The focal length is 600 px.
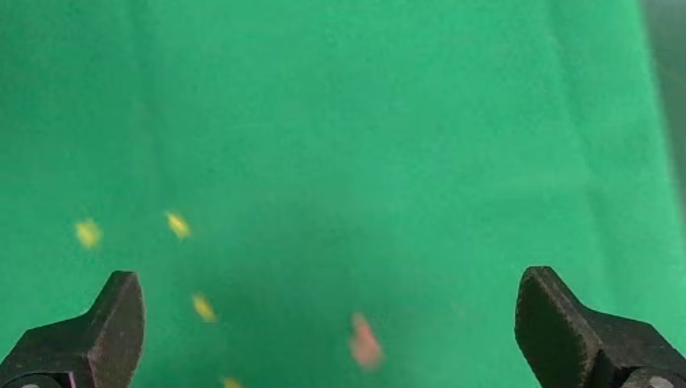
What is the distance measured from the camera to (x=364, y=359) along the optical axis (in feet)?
1.446

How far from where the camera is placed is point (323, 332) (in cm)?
44.0

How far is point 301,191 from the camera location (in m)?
0.454

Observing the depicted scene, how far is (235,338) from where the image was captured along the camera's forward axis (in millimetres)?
431

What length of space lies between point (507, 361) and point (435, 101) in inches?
8.18

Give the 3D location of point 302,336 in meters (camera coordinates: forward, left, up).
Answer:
(0.438, 0.031, -0.107)

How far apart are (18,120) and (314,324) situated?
10.56 inches

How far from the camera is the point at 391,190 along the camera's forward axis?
0.464 meters

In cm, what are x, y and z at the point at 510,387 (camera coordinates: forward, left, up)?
(45.2, -12.7, -14.7)

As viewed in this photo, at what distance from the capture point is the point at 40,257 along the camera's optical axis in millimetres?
419

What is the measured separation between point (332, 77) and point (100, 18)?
0.182 m

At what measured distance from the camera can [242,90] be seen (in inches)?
18.15

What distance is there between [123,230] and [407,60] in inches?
10.04

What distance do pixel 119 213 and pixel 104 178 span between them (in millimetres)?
29

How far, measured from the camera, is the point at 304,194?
45.4 cm

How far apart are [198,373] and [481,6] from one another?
363 millimetres

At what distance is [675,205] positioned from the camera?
493mm

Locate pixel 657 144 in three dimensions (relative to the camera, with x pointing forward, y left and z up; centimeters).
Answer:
(50.0, -24.9, 3.8)
